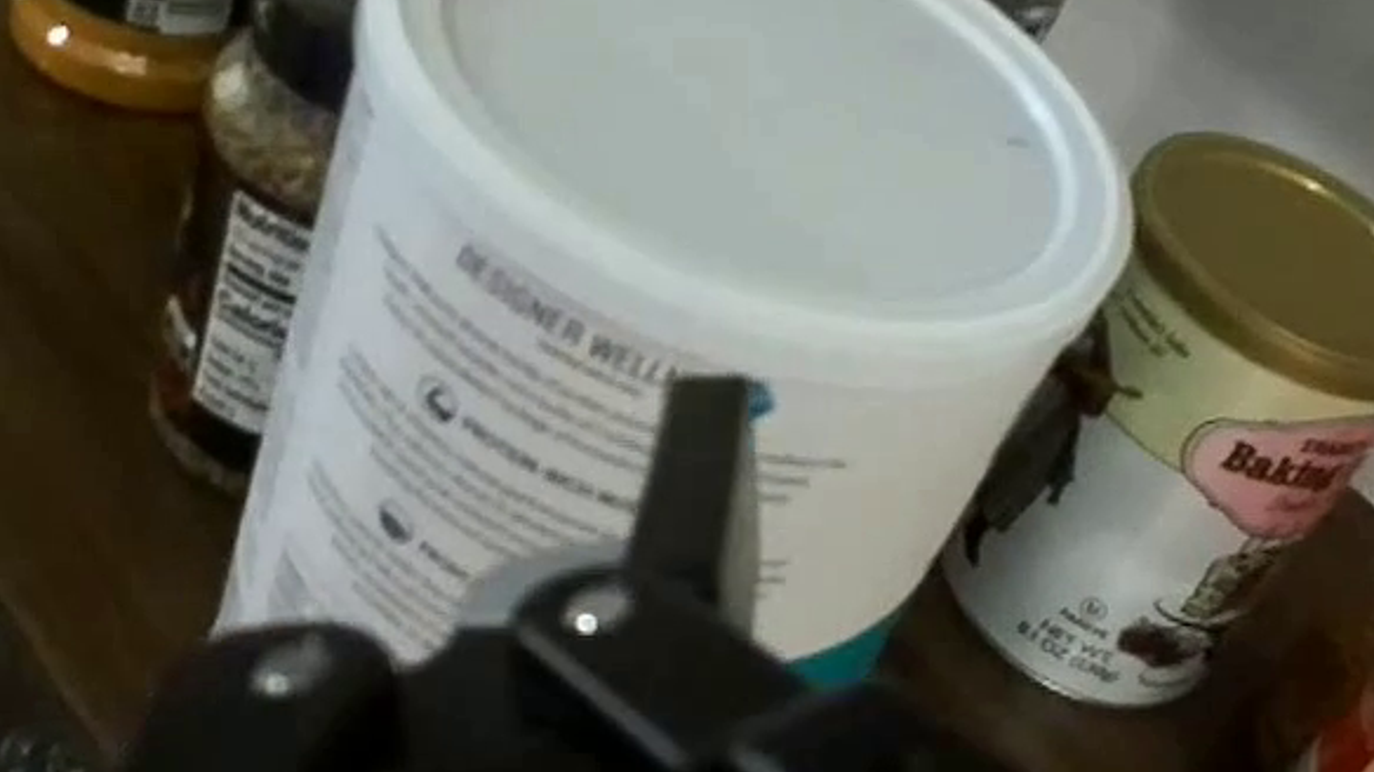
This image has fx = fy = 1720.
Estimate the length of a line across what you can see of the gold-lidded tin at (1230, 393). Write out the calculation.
Actual size ~ 12.1 cm
Edges: (1076, 704), (1338, 177)
Apparent size = sqrt((1338 - 1076)**2 + (704 - 177)**2) = 589 px
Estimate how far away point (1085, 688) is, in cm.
35.6
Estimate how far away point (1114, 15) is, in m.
0.60
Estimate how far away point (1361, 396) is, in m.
0.31
